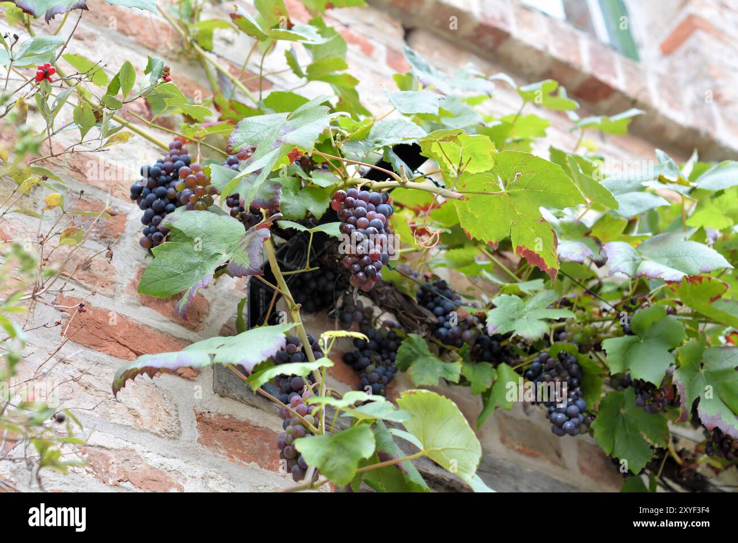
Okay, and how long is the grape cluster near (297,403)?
That's around 0.5 feet.
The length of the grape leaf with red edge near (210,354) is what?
Roughly 0.7 feet at its longest.
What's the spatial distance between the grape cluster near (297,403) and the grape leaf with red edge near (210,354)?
About 0.4 feet.
